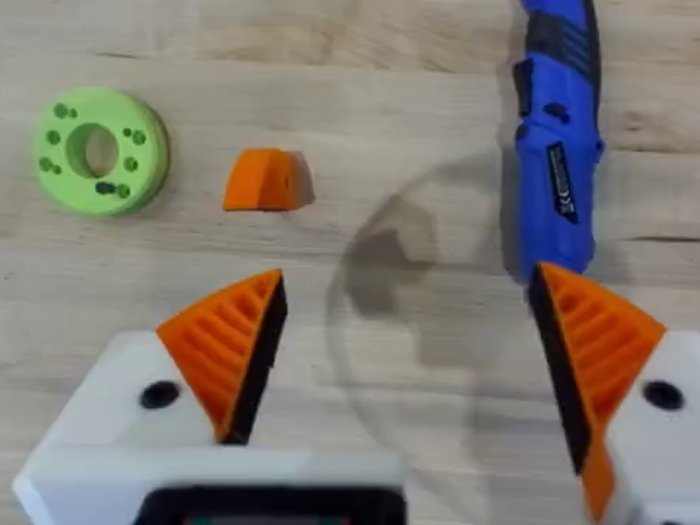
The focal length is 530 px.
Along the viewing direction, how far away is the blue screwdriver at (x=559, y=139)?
roughly 318 mm
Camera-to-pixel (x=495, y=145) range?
roughly 363 mm
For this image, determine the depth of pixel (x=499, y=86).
roughly 359 mm
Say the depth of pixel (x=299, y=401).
roughly 398 mm
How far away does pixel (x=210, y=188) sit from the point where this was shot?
roughly 393 mm
